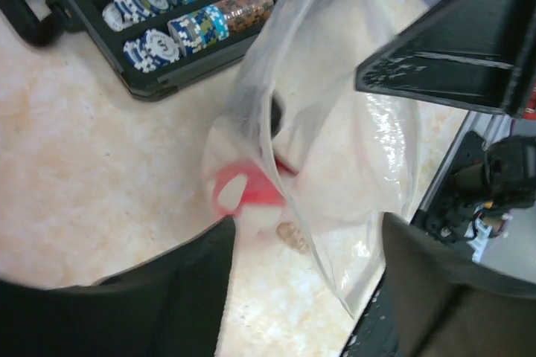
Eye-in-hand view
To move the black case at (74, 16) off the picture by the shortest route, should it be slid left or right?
left

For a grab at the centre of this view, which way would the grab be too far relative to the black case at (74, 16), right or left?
right

